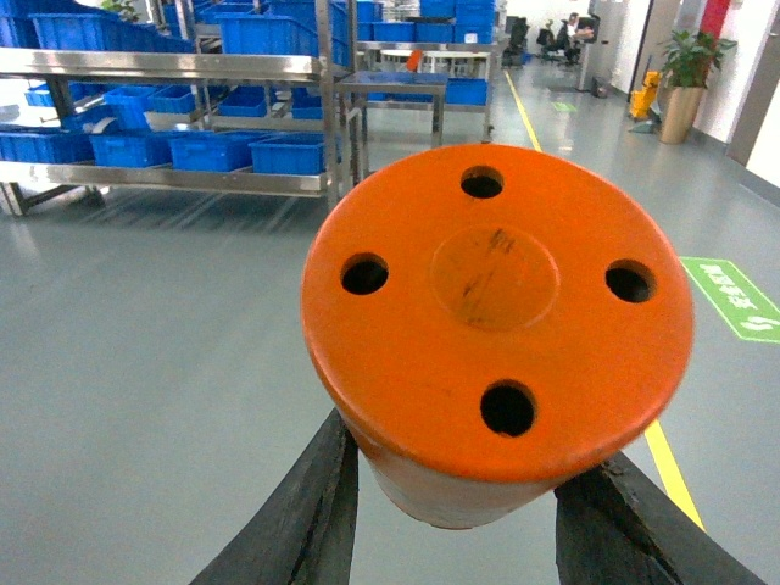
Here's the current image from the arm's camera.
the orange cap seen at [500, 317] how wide Around 0.050 m across.
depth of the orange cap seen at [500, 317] That's 0.065 m.
